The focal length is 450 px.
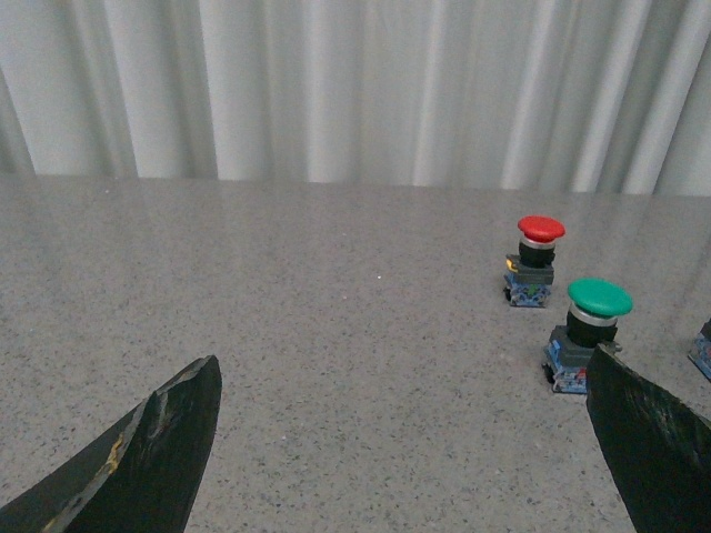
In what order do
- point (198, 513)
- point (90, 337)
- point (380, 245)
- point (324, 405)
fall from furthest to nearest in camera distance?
point (380, 245) → point (90, 337) → point (324, 405) → point (198, 513)

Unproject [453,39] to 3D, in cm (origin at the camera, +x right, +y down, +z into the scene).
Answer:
(13.3, -31.4, 59.2)

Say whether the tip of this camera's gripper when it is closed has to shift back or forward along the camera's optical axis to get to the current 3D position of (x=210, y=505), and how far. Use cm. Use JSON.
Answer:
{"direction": "forward", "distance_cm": 12.4}

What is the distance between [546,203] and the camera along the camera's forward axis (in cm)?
63.9

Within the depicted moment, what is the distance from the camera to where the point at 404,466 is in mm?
249

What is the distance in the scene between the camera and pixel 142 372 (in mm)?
310

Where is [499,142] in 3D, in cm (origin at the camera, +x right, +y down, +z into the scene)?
(21.5, -19.4, 66.0)

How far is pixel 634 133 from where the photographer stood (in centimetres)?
65.9

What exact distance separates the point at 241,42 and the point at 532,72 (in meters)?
0.402

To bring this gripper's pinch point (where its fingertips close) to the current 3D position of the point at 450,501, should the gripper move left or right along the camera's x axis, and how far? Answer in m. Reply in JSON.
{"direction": "right", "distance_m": 0.041}

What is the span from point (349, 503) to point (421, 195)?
49.0 centimetres

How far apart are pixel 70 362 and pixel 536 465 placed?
0.319m

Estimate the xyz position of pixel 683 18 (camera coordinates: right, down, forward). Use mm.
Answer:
(431, -334, 578)

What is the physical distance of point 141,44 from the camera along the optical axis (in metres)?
0.605

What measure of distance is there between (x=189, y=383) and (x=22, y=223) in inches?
22.82

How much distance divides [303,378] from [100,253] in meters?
0.296

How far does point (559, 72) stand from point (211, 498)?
0.662 metres

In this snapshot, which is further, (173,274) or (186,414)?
(173,274)

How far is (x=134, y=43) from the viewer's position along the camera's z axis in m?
0.600

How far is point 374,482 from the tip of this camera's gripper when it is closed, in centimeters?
16.7

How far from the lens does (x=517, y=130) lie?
641 mm

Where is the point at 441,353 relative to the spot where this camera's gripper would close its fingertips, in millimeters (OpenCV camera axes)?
(57, 40, 234)

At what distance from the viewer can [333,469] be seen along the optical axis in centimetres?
24.7

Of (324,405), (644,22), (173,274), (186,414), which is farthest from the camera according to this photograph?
(644,22)

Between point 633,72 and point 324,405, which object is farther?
point 633,72

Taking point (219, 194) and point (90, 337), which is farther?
point (219, 194)

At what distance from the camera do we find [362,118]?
2.167 ft
